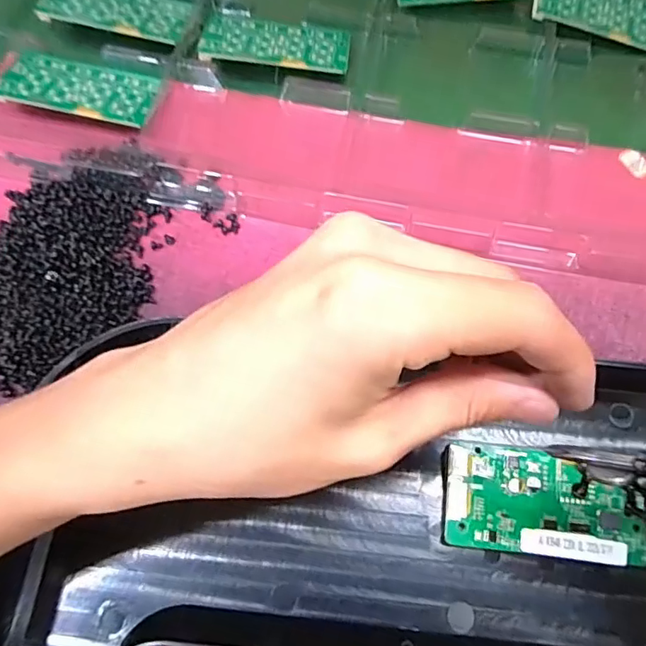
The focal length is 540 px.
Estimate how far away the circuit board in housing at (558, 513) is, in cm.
25.7
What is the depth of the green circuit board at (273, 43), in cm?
35.0
